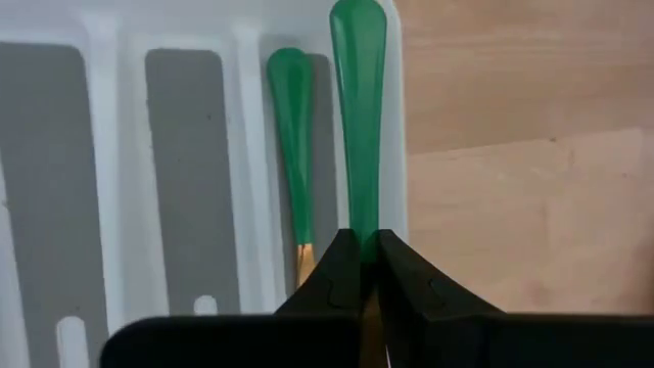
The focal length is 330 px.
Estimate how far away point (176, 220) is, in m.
0.17
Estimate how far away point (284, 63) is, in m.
0.17
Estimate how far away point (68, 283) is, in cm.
15.4
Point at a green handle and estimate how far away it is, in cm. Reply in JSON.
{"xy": [289, 62], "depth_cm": 16.9}
